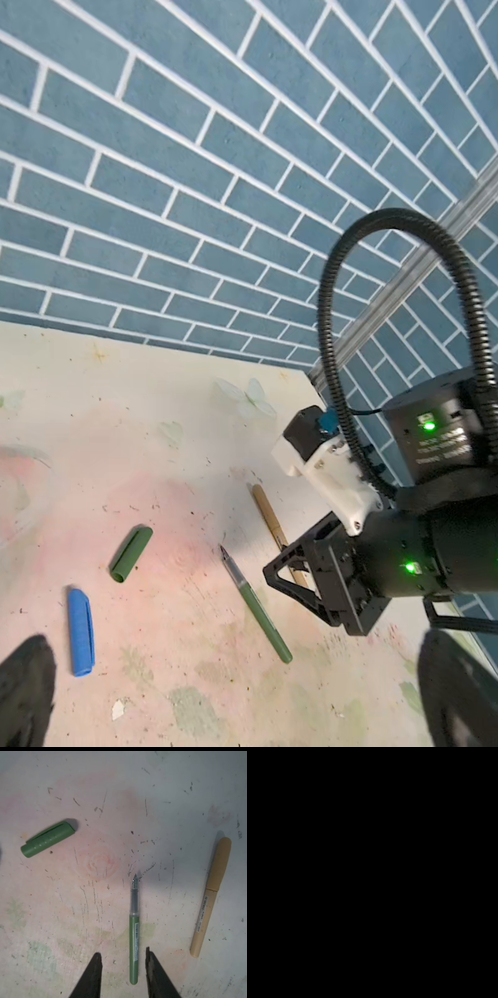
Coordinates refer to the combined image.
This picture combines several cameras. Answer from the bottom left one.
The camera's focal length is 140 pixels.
Estimate how much forward motion is left before the fingertips come level with the green pen at <133, 939>. Report lengths in centimetres. Leave out the unit.
5.4
How should I move, left or right, to get my gripper in line with the green pen at <133, 939>?
right
